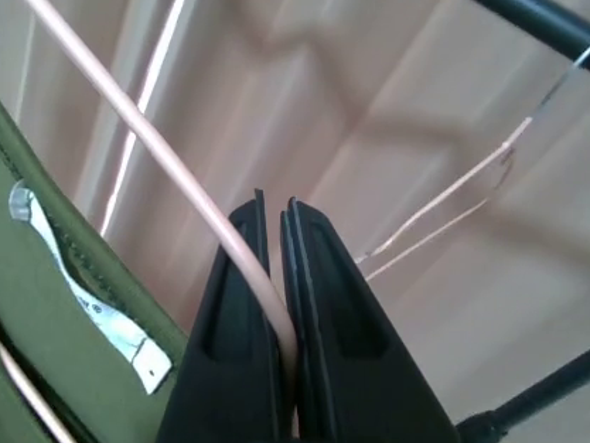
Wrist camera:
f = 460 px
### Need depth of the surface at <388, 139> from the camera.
0.551 m.

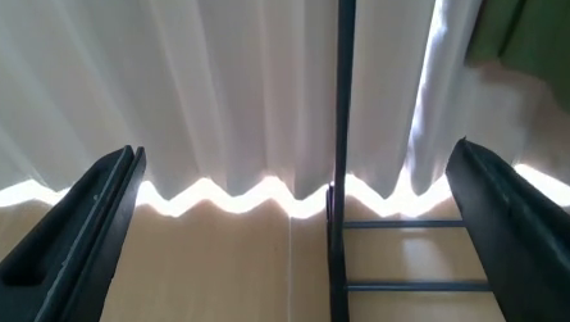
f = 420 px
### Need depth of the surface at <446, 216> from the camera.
1.019 m.

